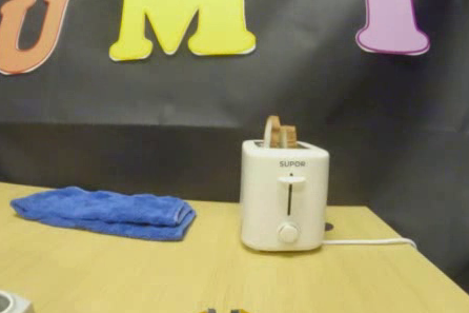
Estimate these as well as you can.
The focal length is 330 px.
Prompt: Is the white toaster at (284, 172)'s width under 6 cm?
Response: No.

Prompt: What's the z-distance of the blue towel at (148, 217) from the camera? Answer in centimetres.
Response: 53.9 cm.

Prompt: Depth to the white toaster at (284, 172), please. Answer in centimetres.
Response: 44.7 cm.

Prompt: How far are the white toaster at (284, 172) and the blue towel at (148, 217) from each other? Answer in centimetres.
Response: 24.5 cm.

